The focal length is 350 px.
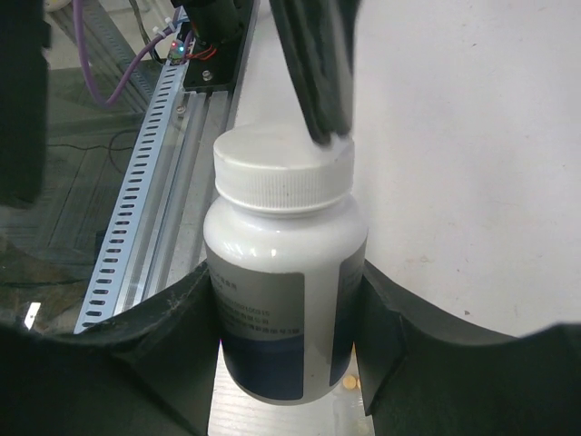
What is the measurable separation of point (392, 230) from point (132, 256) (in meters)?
0.262

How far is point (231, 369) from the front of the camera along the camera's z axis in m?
0.123

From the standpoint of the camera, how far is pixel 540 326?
26.7 cm

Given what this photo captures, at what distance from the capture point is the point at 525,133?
1.113 ft

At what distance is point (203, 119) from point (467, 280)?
340 mm

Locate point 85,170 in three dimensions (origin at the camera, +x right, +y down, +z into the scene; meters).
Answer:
(-0.642, -0.156, 1.090)

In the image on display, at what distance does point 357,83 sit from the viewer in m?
0.407

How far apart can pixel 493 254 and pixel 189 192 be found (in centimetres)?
30.5

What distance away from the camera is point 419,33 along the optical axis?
423 millimetres

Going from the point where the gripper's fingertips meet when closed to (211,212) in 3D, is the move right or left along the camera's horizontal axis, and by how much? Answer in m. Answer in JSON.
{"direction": "left", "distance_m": 0.022}

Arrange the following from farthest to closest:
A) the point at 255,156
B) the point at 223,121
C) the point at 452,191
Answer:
1. the point at 223,121
2. the point at 452,191
3. the point at 255,156

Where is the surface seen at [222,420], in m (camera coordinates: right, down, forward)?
(-0.056, 0.160, 0.282)

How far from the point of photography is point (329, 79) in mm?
67

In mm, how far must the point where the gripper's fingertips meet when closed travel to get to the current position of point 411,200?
218

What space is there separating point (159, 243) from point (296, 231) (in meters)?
0.311

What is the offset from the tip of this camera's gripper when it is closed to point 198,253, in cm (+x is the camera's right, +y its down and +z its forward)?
(-9.2, 1.6, 20.5)

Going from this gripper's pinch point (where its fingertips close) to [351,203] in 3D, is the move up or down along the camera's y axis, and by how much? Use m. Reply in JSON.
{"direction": "up", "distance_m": 0.022}

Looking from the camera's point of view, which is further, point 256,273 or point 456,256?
point 456,256

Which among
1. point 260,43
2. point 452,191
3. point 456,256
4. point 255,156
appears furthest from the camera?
point 260,43

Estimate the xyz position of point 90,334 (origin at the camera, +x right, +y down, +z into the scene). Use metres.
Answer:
(-0.040, 0.023, 0.069)

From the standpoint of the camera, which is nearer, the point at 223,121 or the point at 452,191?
the point at 452,191

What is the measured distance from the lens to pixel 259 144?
9.4cm

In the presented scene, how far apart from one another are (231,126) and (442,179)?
24.1 cm

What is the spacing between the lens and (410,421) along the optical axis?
76 mm

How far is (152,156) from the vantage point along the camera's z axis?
422 mm

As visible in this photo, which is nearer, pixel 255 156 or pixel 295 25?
pixel 295 25

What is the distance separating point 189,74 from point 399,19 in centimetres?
27.8
